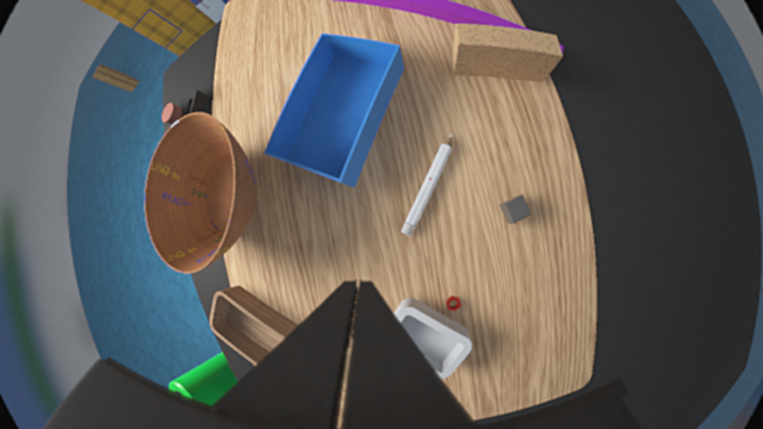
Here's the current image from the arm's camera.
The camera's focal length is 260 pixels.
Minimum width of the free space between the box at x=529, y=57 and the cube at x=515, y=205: 4.9 inches
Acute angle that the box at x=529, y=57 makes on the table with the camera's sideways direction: 1 degree
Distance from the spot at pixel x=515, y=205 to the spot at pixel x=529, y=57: 5.4 inches
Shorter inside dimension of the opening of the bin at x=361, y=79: 3.2 inches
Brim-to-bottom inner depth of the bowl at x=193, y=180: 3.0 inches
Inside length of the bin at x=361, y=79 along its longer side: 5.3 inches
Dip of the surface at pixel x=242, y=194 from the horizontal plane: 74 degrees
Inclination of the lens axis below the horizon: 80 degrees
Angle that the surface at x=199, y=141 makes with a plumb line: 25 degrees
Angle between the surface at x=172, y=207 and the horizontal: 66 degrees
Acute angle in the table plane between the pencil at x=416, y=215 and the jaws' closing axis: 64 degrees
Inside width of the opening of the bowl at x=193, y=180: 6.1 inches
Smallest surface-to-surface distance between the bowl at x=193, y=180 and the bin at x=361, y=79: 0.7 inches
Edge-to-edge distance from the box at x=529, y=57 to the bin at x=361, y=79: 2.0 inches
